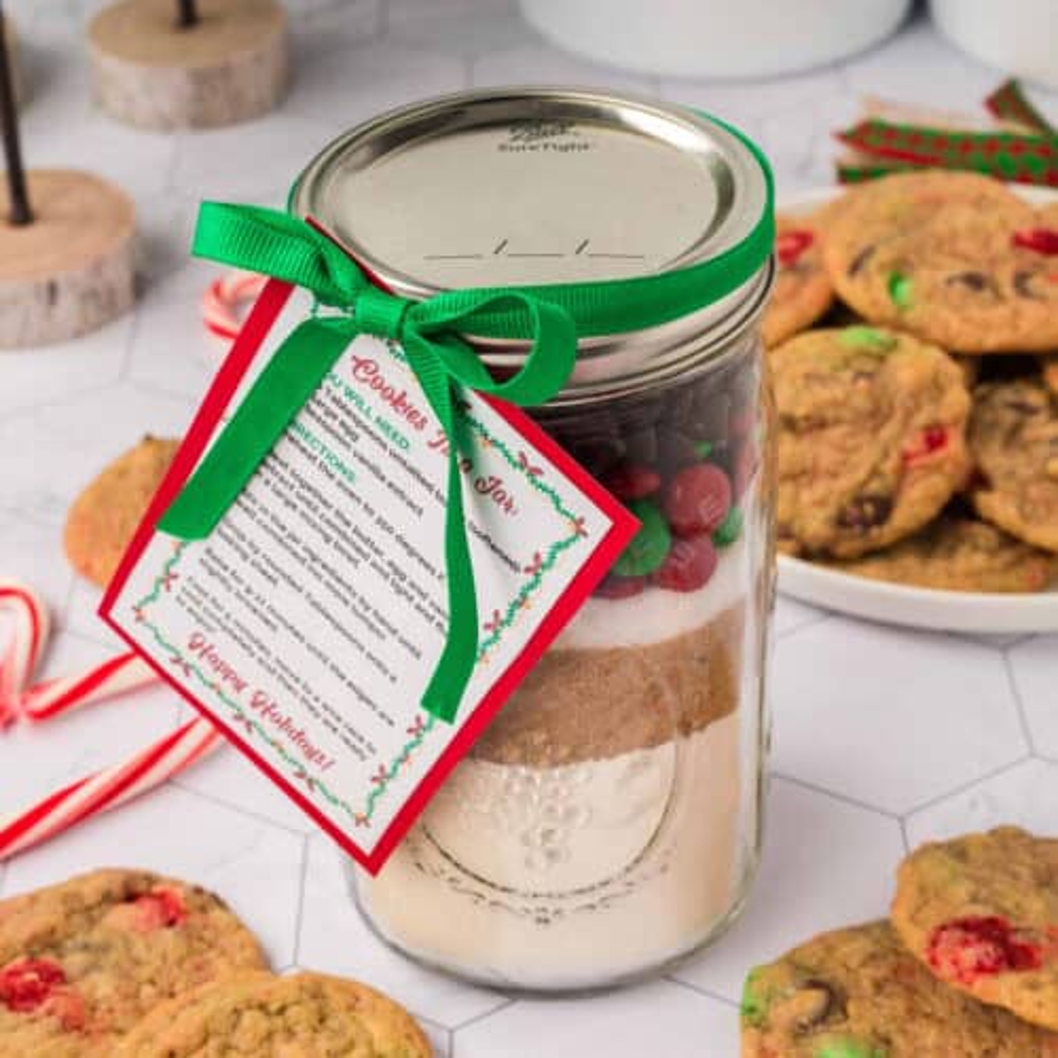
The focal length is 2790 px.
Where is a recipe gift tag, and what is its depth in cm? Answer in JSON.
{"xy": [360, 578], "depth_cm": 52.3}
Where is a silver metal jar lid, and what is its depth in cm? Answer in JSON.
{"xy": [549, 210], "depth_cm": 51.2}
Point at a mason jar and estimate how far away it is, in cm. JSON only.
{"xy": [684, 597], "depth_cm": 53.0}
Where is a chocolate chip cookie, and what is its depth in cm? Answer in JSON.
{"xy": [864, 439], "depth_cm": 66.8}
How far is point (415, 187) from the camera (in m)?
0.520
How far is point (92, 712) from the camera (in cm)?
67.0
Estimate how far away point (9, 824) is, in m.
0.625
